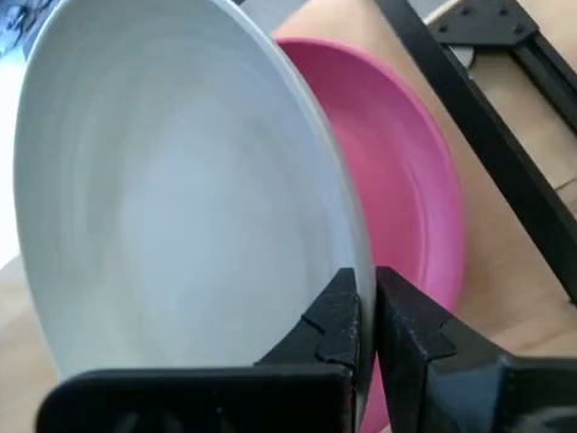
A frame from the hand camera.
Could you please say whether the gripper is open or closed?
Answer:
The gripper is closed on the rim of a dish.
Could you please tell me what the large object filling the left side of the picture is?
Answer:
It is a pale, round dish that looks like a plate or shallow bowl.
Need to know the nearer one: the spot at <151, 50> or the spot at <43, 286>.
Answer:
spot at <151, 50>
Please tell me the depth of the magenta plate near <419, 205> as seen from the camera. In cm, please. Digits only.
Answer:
17.4
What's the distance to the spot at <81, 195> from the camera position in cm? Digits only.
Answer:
19.2
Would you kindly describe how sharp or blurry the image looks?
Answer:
The image is rather soft and slightly blurry overall.
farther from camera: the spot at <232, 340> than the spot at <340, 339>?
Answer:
yes
